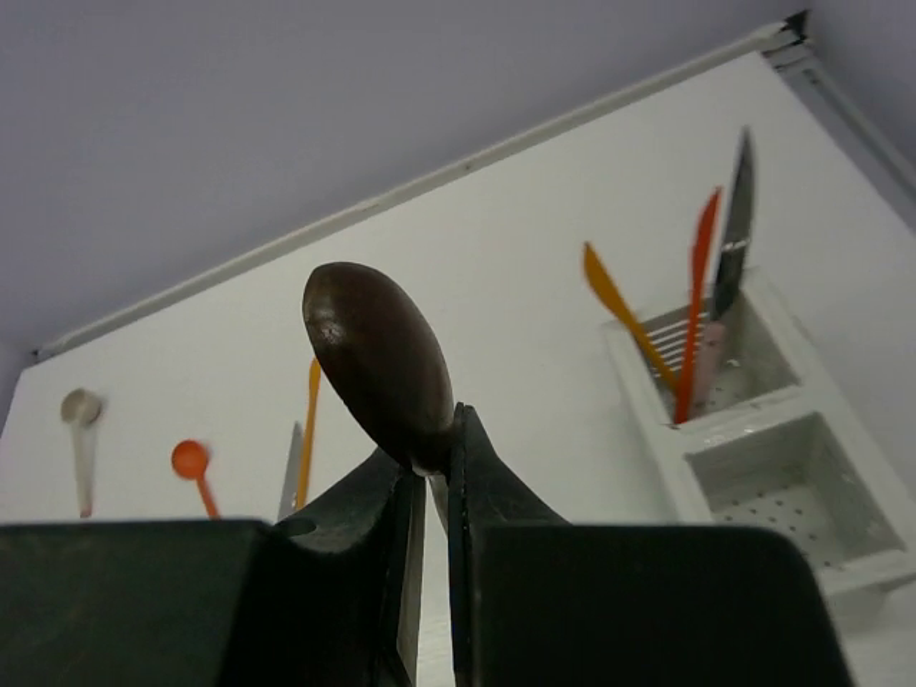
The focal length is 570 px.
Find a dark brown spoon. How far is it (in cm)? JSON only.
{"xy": [374, 339], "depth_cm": 10.0}
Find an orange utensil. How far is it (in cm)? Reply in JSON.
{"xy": [189, 457], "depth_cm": 61.9}
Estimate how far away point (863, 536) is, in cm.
30.5
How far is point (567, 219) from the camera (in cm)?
59.2
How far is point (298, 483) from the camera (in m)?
0.559
